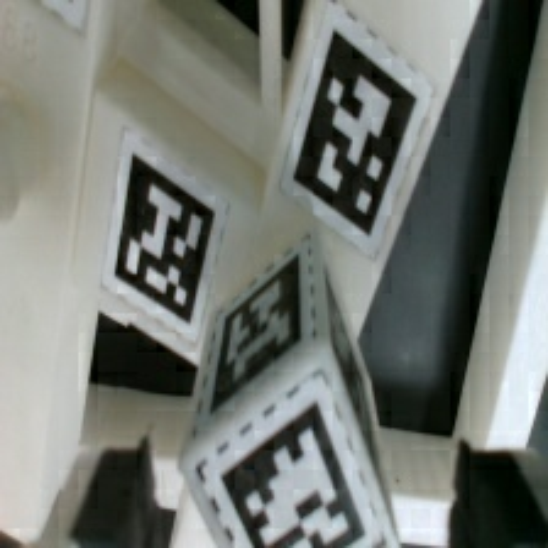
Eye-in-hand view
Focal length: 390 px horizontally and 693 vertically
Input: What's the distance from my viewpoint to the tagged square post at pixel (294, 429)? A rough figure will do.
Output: It's roughly 7 centimeters from the lens.
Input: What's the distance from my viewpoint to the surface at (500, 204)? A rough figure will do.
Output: It's roughly 20 centimeters from the lens.
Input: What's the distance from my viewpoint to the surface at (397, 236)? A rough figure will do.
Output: It's roughly 20 centimeters from the lens.
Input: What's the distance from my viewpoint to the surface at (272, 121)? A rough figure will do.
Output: It's roughly 9 centimeters from the lens.
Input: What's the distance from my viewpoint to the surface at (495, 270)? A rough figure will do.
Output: It's roughly 20 centimeters from the lens.
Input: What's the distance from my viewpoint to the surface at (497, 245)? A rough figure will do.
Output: It's roughly 20 centimeters from the lens.
